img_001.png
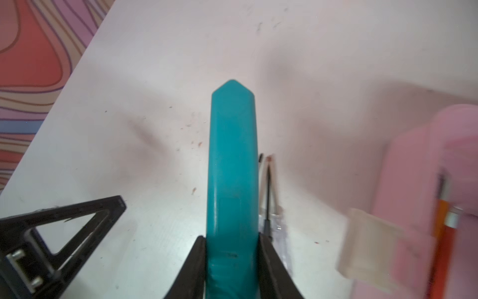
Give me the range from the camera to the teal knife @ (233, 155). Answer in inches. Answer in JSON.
{"value_in": 3.4}
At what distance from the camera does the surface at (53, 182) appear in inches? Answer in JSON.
{"value_in": 11.4}
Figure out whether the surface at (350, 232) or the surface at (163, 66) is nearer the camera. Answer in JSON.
{"value": "surface at (350, 232)"}
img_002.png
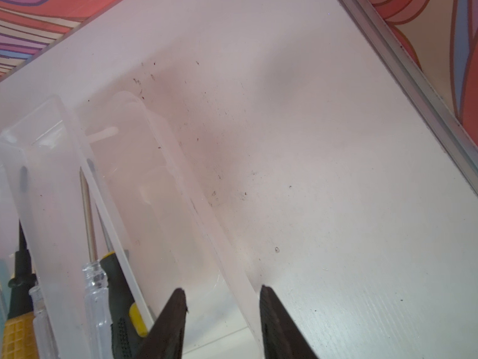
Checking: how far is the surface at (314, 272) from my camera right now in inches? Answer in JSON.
{"value_in": 9.8}
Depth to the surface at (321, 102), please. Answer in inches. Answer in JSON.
{"value_in": 11.0}
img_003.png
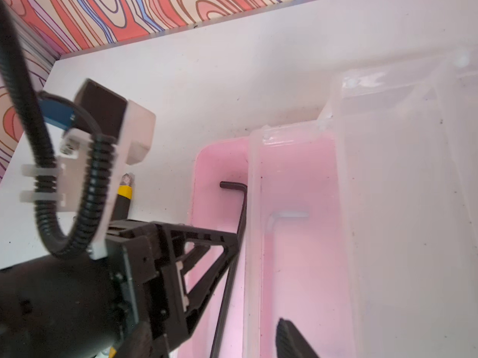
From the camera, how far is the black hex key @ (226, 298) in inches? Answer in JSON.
{"value_in": 11.4}
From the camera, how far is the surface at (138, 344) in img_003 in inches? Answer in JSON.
{"value_in": 3.0}
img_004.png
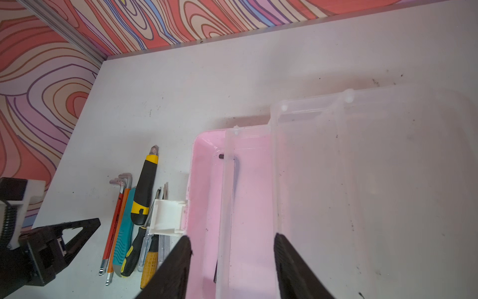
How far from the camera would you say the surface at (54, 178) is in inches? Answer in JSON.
{"value_in": 20.0}
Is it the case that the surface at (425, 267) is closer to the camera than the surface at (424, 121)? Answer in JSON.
{"value": true}
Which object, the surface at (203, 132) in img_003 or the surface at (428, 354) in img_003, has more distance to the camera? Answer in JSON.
{"value": "surface at (203, 132) in img_003"}
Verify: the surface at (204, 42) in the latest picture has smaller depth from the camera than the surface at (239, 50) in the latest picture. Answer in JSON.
{"value": false}
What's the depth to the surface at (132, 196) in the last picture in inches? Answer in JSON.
{"value_in": 15.0}
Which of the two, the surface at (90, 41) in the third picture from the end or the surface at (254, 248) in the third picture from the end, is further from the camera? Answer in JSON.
{"value": "surface at (90, 41) in the third picture from the end"}
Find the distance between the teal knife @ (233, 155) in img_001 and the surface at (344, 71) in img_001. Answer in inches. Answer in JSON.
{"value_in": 9.6}
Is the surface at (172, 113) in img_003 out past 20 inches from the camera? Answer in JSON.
{"value": false}
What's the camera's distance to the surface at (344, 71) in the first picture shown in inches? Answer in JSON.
{"value_in": 9.3}
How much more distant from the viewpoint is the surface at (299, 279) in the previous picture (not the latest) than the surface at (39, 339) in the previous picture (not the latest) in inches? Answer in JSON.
{"value_in": 7.2}
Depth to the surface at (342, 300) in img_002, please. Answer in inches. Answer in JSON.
{"value_in": 9.5}
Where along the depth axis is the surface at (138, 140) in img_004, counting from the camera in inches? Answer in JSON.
{"value_in": 17.3}
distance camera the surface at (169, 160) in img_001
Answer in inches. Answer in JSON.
{"value_in": 10.2}
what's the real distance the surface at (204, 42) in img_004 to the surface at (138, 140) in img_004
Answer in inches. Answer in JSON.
{"value_in": 12.8}
